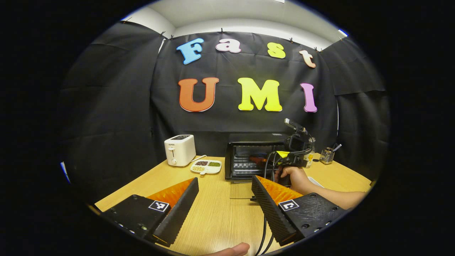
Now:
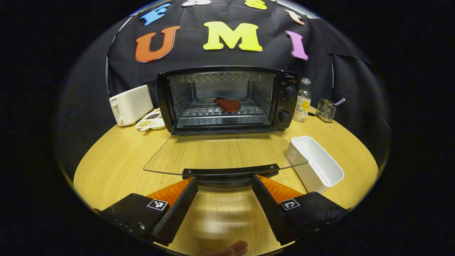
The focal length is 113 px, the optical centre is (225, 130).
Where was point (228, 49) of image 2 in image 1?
[256, 110]
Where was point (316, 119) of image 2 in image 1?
[319, 163]
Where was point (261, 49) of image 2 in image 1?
[281, 109]
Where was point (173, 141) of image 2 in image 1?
[228, 183]
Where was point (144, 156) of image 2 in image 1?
[209, 191]
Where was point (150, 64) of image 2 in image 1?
[194, 115]
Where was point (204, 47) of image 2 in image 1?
[239, 107]
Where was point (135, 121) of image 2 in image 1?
[186, 164]
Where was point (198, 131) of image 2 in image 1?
[246, 178]
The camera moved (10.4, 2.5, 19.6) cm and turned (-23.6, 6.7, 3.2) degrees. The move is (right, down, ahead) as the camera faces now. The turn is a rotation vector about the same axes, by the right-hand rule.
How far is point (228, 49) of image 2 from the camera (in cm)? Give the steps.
Match in image 1: (256, 110)
Lens distortion: too large to triangulate
Estimated depth: about 45.0 cm
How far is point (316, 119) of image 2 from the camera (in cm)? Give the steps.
Match in image 1: (319, 163)
Lens distortion: too large to triangulate
Estimated depth: about 38.0 cm
